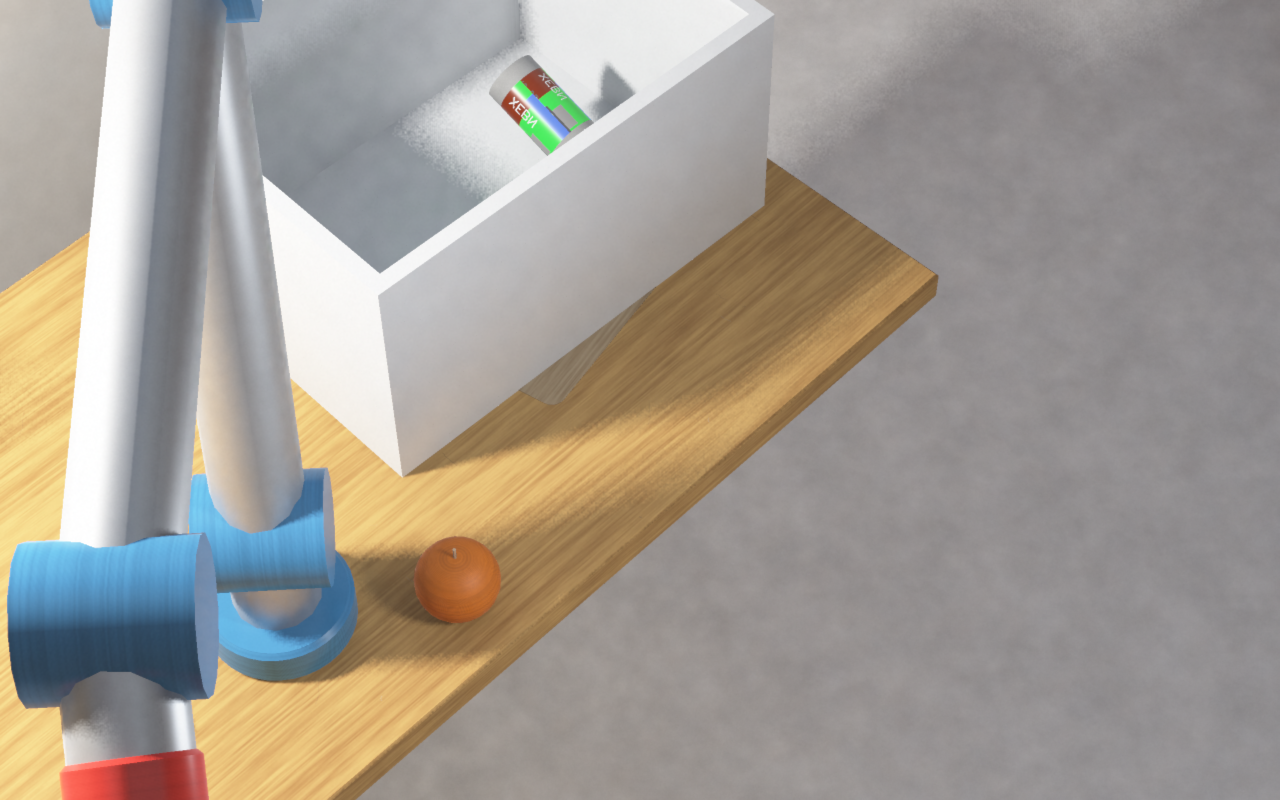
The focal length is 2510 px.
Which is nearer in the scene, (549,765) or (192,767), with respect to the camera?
(192,767)

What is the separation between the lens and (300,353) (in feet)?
6.377

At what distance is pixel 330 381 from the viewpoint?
6.332 feet

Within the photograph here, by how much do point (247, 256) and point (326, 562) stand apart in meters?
0.254

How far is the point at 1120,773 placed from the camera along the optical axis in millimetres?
2539

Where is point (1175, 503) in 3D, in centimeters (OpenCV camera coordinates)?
(58.4, 11.3, 274.0)

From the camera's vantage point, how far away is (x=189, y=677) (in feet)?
4.109

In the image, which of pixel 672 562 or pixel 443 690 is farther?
pixel 672 562

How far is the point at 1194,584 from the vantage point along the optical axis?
2676 mm

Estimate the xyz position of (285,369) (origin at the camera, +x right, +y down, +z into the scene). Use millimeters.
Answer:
(-235, -20, 1667)

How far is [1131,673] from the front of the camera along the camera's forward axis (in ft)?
8.563

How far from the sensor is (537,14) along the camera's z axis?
2172mm

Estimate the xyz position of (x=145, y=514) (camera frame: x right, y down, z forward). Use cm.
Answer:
(-25.2, 5.8, 127.8)

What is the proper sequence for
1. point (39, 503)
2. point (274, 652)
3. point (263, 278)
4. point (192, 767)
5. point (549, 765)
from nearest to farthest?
point (192, 767)
point (263, 278)
point (274, 652)
point (39, 503)
point (549, 765)

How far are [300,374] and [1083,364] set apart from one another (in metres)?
1.174

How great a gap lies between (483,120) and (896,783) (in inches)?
32.66

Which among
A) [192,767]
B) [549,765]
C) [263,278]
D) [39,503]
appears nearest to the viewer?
[192,767]

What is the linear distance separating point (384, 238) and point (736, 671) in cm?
74.6

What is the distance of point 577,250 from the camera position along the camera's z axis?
1.922 metres

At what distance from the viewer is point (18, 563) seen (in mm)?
1253

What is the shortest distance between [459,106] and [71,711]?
101.0cm

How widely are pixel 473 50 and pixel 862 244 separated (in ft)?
1.265

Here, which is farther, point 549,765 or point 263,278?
point 549,765
